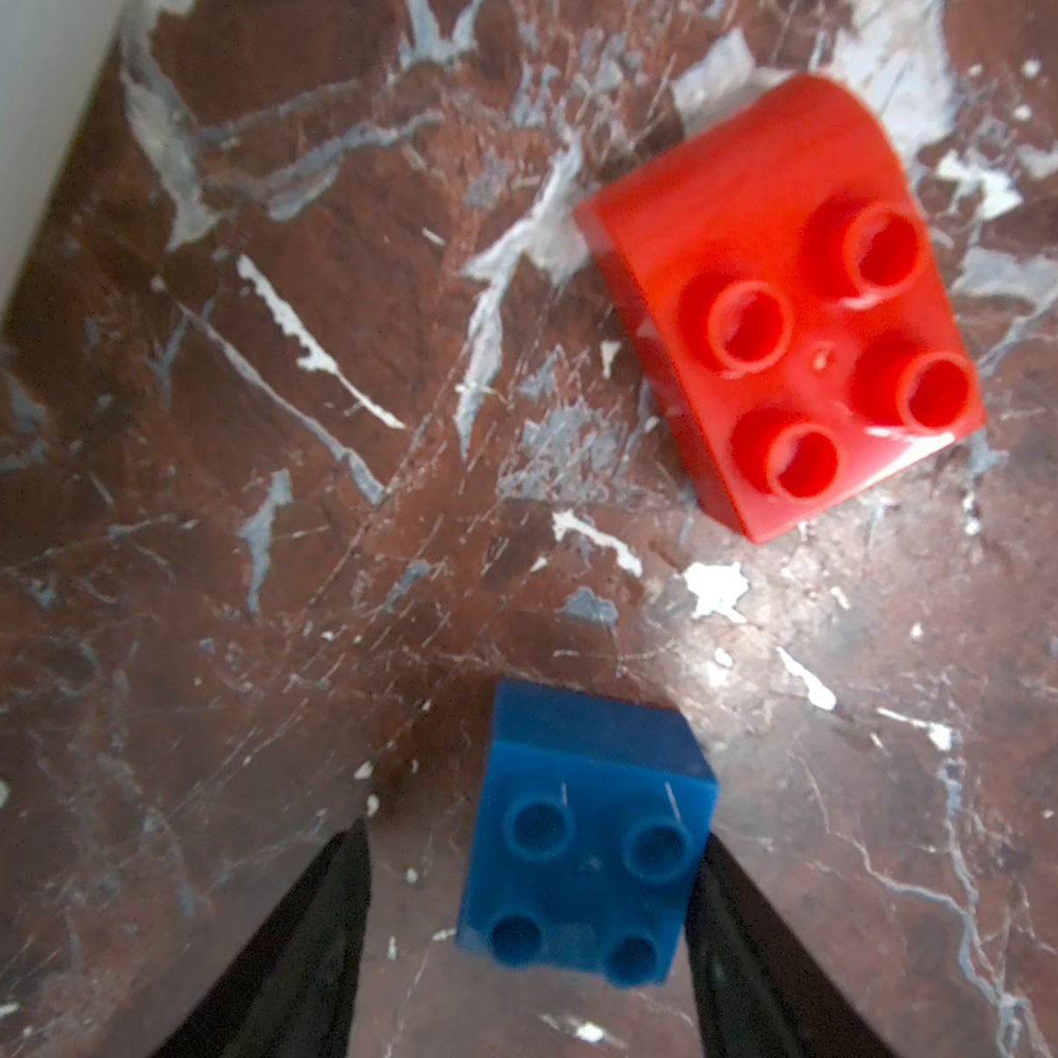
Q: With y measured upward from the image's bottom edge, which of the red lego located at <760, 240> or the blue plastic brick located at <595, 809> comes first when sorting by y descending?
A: the red lego
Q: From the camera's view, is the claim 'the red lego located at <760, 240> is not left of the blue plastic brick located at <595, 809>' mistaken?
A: no
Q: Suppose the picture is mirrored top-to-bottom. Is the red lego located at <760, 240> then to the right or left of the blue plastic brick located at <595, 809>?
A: right
